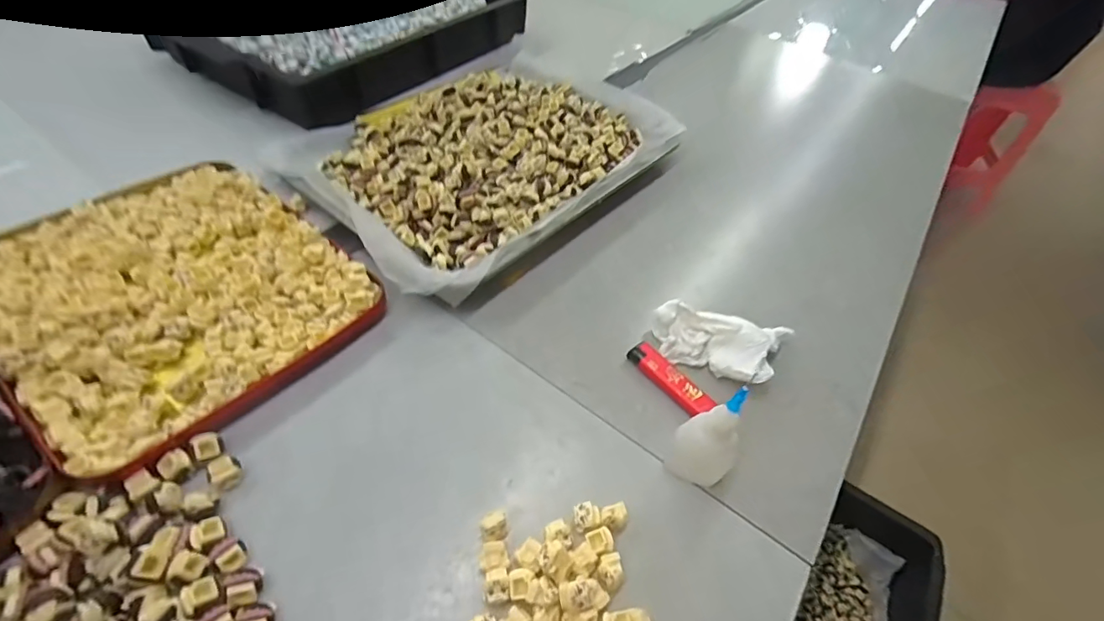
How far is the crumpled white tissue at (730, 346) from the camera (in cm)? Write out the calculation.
Opposite edges: (651, 316), (779, 349)
Actual size: about 9.7 cm
Size in pixels = sqrt((779 - 651)^2 + (349 - 316)^2) = 132 px
Focal length: about 480 px
Distance from the camera = focal length * actual size / size in pixels = 480 * 9.7 / 132 = 35.3 cm
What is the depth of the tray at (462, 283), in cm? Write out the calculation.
Opposite edges: (389, 281), (646, 97)
Actual size: about 32.0 cm
Size in pixels = sqrt((646 - 389)^2 + (281 - 97)^2) = 316 px
Distance from the camera = focal length * actual size / size in pixels = 480 * 32.0 / 316 = 48.6 cm
